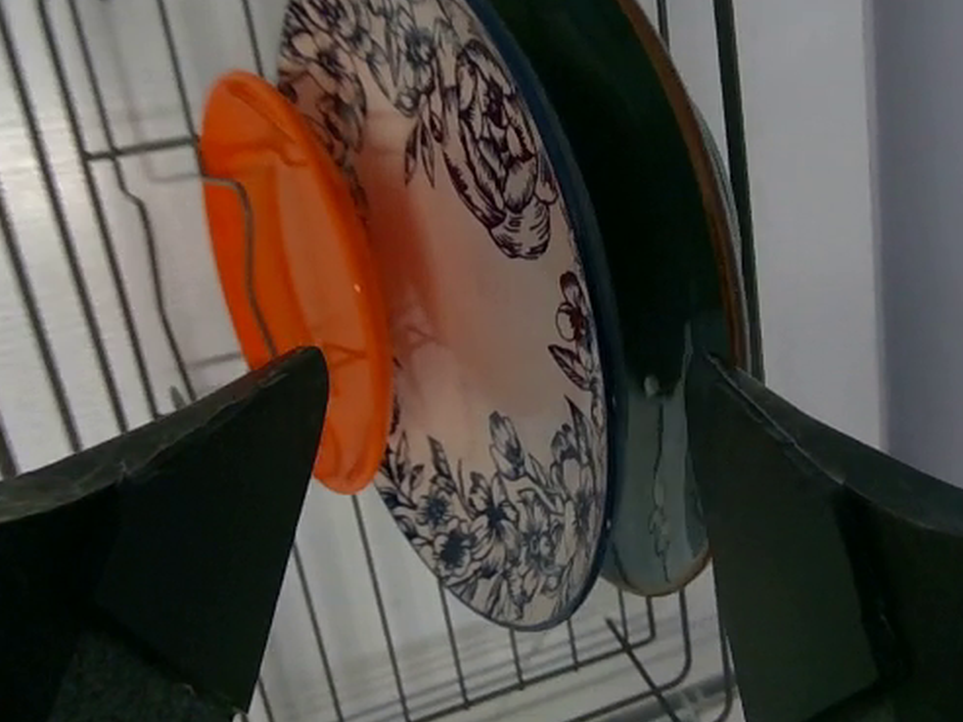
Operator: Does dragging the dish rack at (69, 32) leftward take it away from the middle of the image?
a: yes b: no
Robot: a
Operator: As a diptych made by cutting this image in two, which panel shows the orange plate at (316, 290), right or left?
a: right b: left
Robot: b
